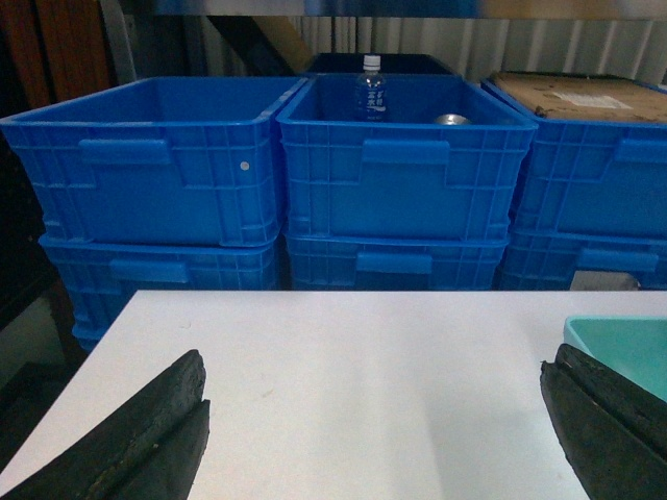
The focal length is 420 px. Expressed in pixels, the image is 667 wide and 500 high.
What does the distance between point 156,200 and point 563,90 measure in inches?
28.61

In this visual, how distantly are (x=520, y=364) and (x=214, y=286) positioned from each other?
1.292 feet

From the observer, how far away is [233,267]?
55.8cm

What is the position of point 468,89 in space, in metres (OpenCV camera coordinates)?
(0.236, -0.326, 0.790)

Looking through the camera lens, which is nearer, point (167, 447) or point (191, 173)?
point (167, 447)

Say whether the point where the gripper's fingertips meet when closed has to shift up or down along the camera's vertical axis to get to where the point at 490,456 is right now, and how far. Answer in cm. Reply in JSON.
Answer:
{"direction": "down", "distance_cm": 14.3}

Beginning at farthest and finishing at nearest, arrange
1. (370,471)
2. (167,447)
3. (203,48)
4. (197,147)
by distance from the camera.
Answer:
(203,48), (197,147), (370,471), (167,447)

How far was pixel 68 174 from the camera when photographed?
507 mm

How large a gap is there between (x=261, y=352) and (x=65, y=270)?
327 millimetres

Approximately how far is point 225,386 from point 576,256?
517 mm

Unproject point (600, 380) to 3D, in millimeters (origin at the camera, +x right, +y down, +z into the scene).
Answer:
(52, 24, 84)

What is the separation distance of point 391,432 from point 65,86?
0.789m

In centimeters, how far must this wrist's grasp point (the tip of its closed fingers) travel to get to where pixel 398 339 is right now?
39.6

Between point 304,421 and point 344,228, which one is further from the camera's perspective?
point 344,228

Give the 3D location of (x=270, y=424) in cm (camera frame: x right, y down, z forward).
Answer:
(-6.6, 14.9, 38.4)

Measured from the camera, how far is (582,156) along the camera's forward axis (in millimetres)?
546

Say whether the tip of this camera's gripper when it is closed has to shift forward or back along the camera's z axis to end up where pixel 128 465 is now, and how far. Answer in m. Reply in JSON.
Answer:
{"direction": "back", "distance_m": 0.030}

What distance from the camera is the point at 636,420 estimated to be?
75 millimetres

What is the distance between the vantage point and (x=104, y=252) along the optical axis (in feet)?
1.832

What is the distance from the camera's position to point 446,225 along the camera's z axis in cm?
57.1

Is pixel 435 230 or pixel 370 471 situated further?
pixel 435 230

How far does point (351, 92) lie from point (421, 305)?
0.513 m

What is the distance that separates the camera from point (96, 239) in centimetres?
55.7

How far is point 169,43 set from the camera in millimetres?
1042

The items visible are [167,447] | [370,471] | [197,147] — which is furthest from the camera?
[197,147]

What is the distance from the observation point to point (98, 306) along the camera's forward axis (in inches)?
23.98

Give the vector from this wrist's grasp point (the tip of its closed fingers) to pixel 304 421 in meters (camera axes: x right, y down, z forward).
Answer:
(-0.044, 0.124, 0.287)
